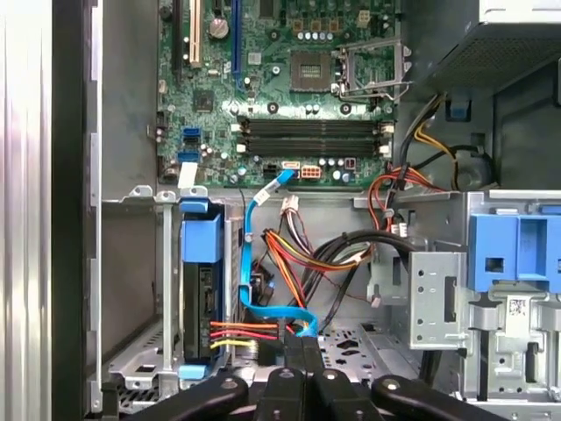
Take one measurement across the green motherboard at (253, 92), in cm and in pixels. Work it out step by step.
Physical span ≈ 23.9 cm
Edge pixels: (158, 92), (392, 94)
Span in the image = √((392 − 158)² + (94 − 92)²) = 234 px
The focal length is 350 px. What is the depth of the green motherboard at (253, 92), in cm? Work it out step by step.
Depth = focal length × physical span ÷ span in the image = 350 × 23.9 ÷ 234 = 35.7 cm
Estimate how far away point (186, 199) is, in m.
0.221
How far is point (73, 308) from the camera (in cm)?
20.5
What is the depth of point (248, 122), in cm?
35.1
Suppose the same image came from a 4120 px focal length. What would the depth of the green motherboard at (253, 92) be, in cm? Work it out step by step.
Depth = focal length × physical span ÷ span in the image = 4120 × 23.9 ÷ 234 = 420.8 cm
